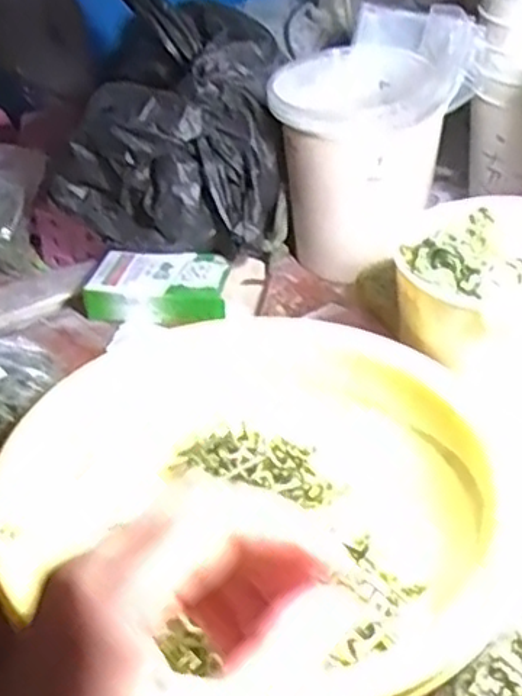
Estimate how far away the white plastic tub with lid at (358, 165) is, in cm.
62.4
